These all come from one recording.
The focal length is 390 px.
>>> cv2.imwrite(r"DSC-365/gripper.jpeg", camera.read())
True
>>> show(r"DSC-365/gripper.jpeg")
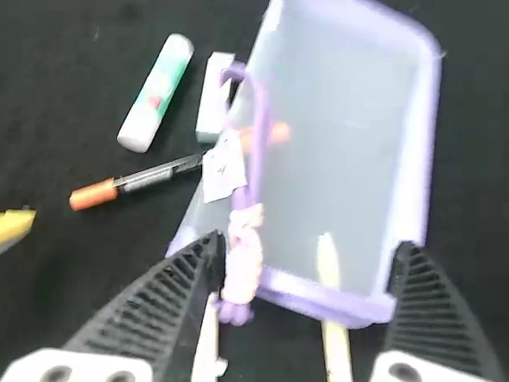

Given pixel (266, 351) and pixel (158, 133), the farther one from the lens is pixel (158, 133).
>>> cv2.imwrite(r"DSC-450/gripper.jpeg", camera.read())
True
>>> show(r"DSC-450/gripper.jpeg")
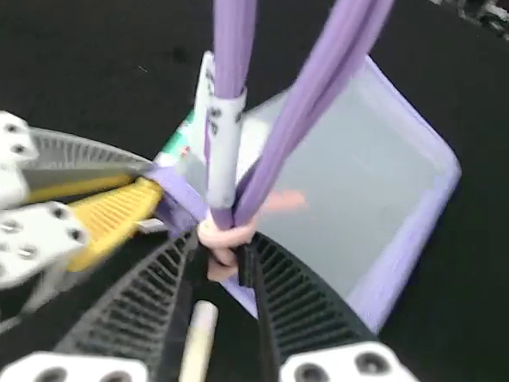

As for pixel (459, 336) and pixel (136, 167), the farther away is pixel (459, 336).
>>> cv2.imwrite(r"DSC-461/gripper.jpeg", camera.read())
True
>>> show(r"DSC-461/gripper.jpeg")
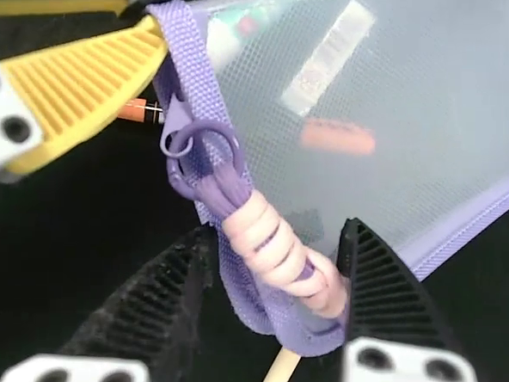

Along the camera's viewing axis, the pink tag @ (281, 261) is 0.121 metres out.
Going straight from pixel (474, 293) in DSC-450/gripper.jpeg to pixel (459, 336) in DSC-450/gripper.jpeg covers 0.032 metres.
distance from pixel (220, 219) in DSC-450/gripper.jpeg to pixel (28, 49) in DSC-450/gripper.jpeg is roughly 0.251 metres
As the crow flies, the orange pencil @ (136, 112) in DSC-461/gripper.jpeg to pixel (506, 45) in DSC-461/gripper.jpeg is 0.214 metres.
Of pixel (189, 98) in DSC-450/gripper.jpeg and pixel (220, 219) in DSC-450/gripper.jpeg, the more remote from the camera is pixel (189, 98) in DSC-450/gripper.jpeg.
